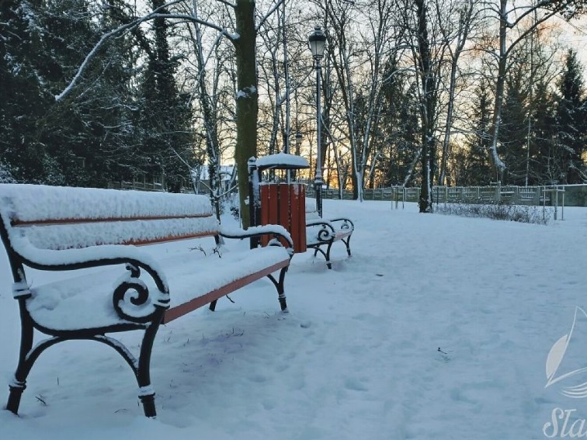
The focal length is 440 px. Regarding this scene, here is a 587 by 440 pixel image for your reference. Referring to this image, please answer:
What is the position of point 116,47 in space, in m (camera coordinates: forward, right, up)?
(9.61, -3.89, 3.80)

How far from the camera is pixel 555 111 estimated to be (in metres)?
36.0

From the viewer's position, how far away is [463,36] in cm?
2033

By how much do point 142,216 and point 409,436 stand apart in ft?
7.03

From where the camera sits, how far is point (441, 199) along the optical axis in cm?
3182

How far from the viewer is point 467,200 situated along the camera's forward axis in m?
28.2

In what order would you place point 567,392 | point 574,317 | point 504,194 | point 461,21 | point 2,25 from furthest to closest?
point 504,194 → point 461,21 → point 2,25 → point 574,317 → point 567,392

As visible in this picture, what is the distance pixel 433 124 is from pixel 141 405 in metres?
19.5

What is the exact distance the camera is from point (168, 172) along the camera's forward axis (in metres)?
23.2

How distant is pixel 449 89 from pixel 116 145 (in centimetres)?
1717

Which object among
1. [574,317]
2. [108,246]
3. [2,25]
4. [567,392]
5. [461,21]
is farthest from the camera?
[461,21]

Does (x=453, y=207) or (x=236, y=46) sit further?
(x=453, y=207)

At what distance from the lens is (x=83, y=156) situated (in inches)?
805

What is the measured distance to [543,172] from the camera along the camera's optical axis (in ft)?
121

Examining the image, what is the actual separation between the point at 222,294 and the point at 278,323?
125 cm

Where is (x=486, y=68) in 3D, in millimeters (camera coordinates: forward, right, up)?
(24371, 10796, 8473)

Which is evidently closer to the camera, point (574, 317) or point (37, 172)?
point (574, 317)

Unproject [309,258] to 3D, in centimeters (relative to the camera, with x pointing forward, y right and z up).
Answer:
(748, 27, -67)

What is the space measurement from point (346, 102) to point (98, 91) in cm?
1515

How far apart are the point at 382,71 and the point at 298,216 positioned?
23677 mm

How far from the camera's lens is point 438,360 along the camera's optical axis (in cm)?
304

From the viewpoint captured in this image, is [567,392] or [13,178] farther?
[13,178]

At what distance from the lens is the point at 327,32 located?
2395 centimetres
